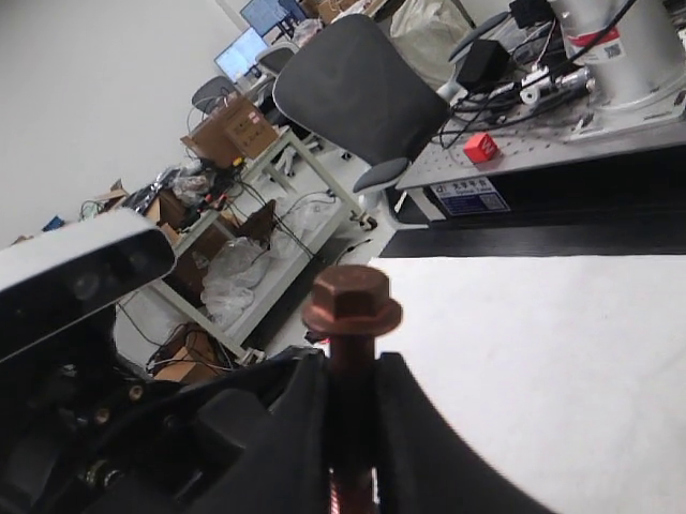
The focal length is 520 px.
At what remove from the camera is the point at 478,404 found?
1.679ft

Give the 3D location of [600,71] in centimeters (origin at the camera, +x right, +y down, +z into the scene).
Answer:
(29.2, -18.7, 60.7)

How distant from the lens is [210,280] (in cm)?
309.2

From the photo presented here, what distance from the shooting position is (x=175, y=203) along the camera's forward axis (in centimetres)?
276.7

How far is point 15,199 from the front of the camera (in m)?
4.092

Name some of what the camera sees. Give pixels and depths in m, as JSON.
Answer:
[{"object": "copper bolt", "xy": [351, 305], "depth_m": 0.098}]

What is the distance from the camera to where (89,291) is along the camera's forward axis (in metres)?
0.192

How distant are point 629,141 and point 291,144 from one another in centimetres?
251.8

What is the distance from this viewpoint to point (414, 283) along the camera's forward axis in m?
0.729

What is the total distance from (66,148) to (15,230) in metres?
0.754

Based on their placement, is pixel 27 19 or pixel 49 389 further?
pixel 27 19

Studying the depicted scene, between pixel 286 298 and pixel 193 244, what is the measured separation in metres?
0.646

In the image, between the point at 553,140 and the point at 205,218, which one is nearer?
the point at 553,140

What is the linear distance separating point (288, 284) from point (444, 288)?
2408 millimetres

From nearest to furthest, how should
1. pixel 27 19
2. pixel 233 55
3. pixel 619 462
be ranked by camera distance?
pixel 619 462
pixel 27 19
pixel 233 55

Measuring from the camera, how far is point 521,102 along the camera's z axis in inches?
31.63

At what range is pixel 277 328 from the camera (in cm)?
297.4

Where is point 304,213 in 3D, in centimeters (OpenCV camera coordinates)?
(-26.4, -13.6, 340.8)
